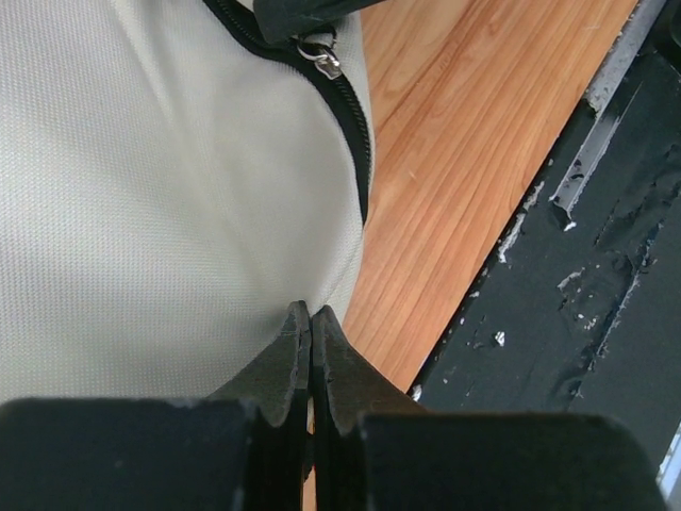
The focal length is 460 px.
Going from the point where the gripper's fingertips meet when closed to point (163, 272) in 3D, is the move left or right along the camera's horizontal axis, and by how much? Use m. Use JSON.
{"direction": "left", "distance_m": 0.048}

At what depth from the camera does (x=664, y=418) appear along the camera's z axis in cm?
21.0

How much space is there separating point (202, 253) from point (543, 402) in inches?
5.96

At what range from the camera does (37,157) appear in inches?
5.27

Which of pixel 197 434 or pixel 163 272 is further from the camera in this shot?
pixel 163 272

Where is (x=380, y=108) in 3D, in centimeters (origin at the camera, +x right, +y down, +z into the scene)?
(1.6, -6.0, 19.0)

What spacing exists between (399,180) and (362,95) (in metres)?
0.048

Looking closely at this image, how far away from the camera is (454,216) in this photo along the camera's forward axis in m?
0.196

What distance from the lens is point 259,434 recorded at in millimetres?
37

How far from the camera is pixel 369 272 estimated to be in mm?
182

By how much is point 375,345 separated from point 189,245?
0.080 metres

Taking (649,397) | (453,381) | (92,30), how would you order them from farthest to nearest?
(649,397), (453,381), (92,30)

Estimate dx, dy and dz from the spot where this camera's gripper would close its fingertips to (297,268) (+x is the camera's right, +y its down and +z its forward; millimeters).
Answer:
(-5, -14, 9)

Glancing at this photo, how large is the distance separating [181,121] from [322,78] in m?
0.050

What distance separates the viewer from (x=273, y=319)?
158 millimetres

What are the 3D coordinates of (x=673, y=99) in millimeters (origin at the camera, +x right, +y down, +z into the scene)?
(163, -77, 234)

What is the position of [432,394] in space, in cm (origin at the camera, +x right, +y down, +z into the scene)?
(3.6, 5.5, 18.4)

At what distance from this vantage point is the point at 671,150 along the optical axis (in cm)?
22.9

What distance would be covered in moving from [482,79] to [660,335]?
14.1 centimetres

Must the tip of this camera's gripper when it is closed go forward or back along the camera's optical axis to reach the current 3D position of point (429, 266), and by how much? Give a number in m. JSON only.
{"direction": "forward", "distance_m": 0.041}

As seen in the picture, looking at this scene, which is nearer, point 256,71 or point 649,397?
point 256,71

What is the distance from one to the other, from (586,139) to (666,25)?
0.242ft

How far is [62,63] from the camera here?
136 mm

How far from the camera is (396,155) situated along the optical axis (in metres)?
0.190

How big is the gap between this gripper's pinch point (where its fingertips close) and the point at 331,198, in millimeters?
39

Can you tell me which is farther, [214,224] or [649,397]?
[649,397]

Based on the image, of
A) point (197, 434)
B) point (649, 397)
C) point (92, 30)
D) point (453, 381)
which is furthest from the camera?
point (649, 397)
